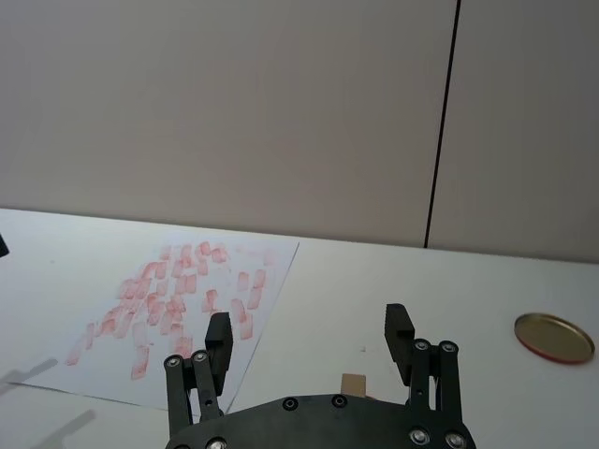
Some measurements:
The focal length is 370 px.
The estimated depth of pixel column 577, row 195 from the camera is 17.7 inches.
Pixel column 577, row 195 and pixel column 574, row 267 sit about 3.6 inches from each other.
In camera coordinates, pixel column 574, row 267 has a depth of 18.3 inches.
